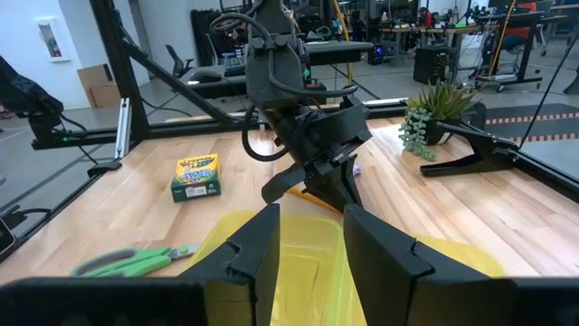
Is a finger opening of 0.13 meters wide enough for the yellow-green crayon box located at x=195, y=180? (Y/N)
Y.
In the image, going from the green-handled scissors to the yellow-green crayon box located at x=195, y=180, is the direction up or down?
up
